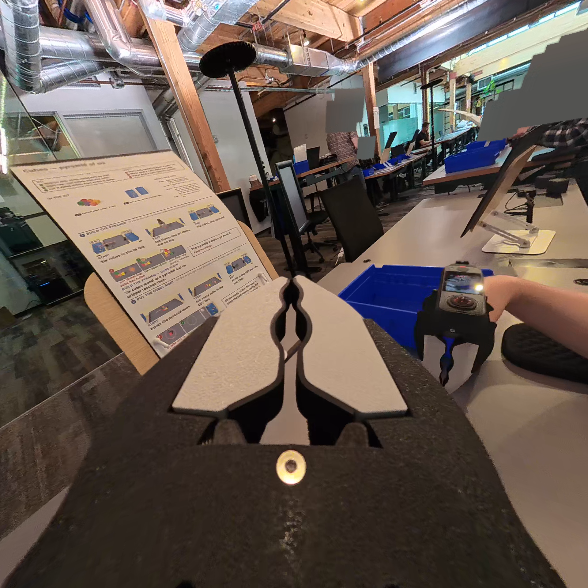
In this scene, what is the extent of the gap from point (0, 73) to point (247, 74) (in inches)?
148.09

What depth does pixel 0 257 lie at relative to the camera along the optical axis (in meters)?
4.726

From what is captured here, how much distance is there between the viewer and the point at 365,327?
92 millimetres

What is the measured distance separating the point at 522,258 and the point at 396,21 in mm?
6334

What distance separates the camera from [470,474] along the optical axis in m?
0.052

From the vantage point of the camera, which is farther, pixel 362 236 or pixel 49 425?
pixel 49 425

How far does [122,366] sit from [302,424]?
2413 mm

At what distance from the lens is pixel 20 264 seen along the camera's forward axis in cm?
478.6

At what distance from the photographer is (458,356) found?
331mm

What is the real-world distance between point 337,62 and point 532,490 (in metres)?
6.618

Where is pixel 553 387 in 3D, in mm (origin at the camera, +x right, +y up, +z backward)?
(405, -147, -386)

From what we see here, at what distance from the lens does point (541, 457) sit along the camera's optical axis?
313 millimetres

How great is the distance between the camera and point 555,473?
0.972 feet

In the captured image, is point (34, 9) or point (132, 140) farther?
point (132, 140)

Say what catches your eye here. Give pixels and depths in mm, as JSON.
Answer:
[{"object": "open blue plastic bin", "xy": [391, 295], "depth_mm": 721}, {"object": "white flat-footed metal stand", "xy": [518, 242], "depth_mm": 836}]

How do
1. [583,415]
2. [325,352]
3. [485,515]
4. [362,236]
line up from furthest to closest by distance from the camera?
[362,236] → [583,415] → [325,352] → [485,515]

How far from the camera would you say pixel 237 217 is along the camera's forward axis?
3.595 ft

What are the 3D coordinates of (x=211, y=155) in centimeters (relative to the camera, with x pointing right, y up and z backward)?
(-94.5, 159.7, -283.6)
